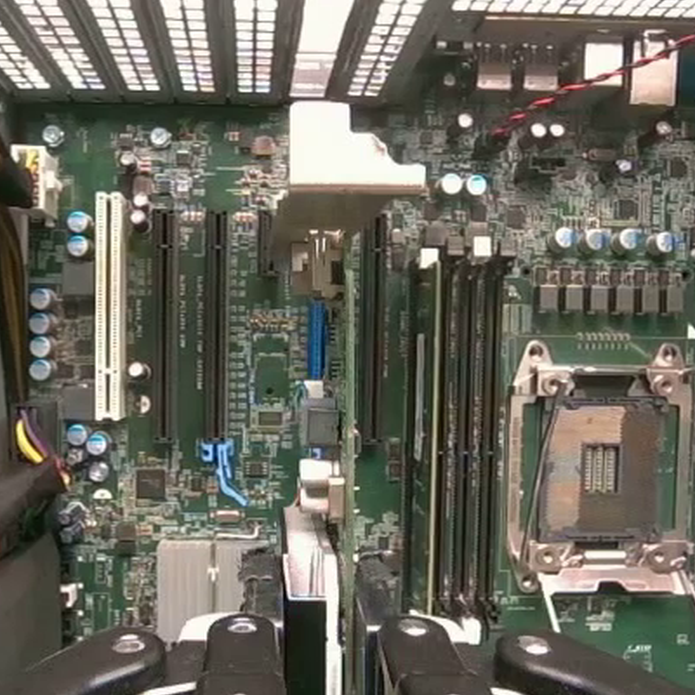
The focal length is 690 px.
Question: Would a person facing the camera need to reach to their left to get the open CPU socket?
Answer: yes

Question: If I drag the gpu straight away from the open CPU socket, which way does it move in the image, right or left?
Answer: left

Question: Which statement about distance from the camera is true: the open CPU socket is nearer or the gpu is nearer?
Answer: the gpu is nearer

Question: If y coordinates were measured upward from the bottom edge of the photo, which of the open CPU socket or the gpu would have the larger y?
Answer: the open CPU socket

